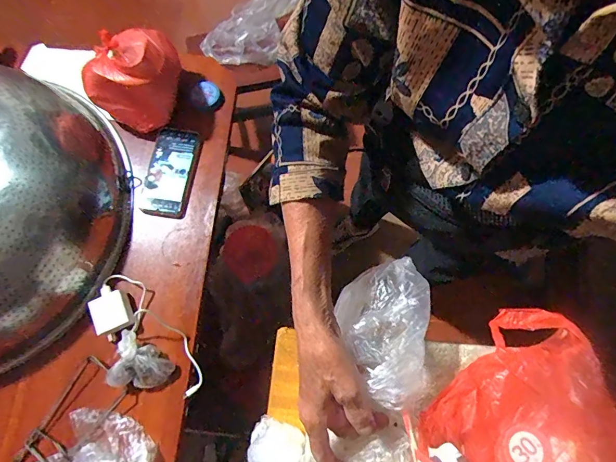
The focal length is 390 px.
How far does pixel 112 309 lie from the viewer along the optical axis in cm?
62.7

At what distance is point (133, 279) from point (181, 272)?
77mm

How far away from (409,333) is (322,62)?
0.26 m

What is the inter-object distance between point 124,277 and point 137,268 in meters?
0.03

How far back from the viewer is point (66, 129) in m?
0.66

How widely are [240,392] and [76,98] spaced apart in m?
0.83

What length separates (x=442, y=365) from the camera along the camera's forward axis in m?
0.42

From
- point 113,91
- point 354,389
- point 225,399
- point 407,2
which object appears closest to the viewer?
point 407,2

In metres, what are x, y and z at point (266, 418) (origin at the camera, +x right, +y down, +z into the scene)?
(-0.067, 0.299, 0.618)

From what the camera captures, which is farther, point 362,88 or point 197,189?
point 197,189

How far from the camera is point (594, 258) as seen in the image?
23.24 inches

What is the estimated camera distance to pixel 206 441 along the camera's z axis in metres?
1.05

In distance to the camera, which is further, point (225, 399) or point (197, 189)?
point (225, 399)

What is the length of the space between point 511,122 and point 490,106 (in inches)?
0.68

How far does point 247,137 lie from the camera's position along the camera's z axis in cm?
141.0

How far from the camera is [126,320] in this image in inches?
24.64

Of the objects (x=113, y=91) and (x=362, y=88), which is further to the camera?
(x=113, y=91)

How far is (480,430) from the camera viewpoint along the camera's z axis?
15.16 inches

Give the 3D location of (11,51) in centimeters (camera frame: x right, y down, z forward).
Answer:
(-64.7, -39.2, 84.4)

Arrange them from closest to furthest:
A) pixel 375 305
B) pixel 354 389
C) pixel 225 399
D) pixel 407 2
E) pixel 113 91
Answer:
pixel 407 2 < pixel 354 389 < pixel 375 305 < pixel 113 91 < pixel 225 399

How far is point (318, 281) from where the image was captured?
361mm

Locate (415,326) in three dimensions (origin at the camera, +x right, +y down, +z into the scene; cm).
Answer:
(10.4, 9.3, 37.2)

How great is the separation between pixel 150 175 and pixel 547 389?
666 mm
